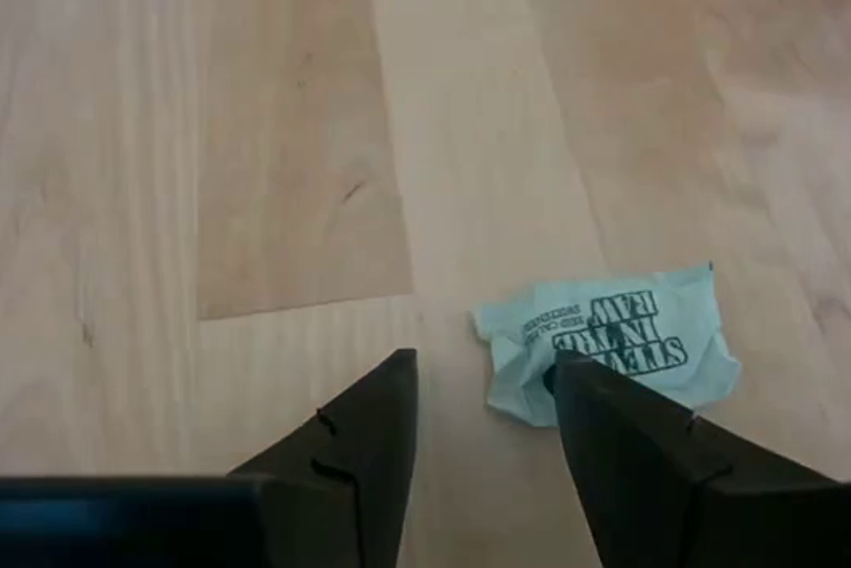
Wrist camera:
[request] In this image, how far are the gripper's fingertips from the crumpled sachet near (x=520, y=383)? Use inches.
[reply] 0.3 in
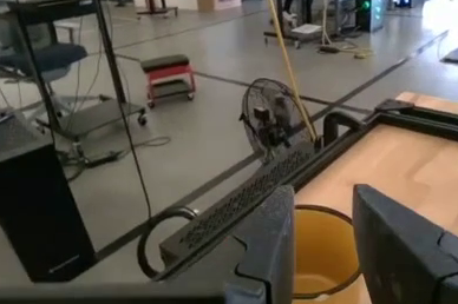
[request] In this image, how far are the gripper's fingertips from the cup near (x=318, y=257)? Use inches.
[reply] 12.2 in
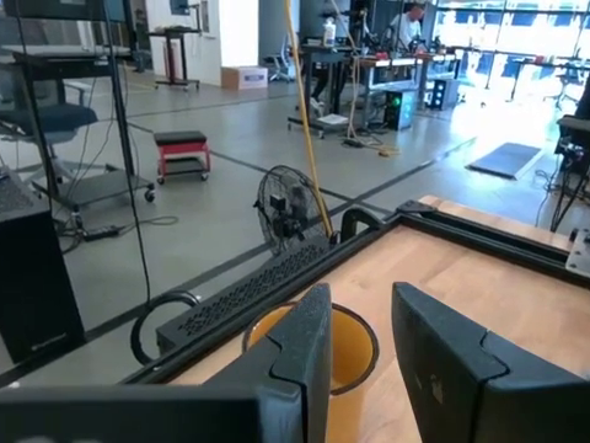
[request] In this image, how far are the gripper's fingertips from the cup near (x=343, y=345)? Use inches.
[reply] 11.1 in
